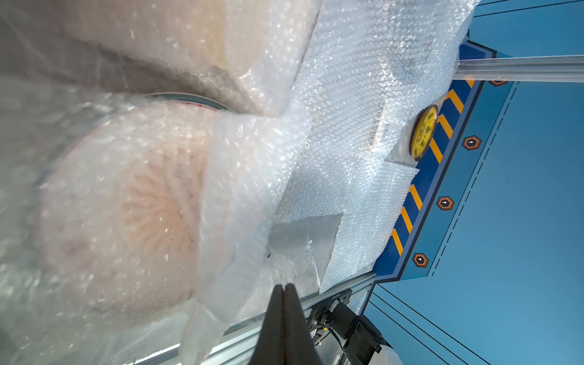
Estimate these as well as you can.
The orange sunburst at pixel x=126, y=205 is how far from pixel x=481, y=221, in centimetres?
84.1 centimetres.
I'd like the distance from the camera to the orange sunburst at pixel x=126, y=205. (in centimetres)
16.1 centimetres.
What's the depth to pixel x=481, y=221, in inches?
23.8 inches.
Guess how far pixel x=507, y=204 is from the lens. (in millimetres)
575 millimetres.
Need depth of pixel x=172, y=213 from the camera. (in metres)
0.187 metres.
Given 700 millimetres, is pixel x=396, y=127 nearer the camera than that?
Yes.
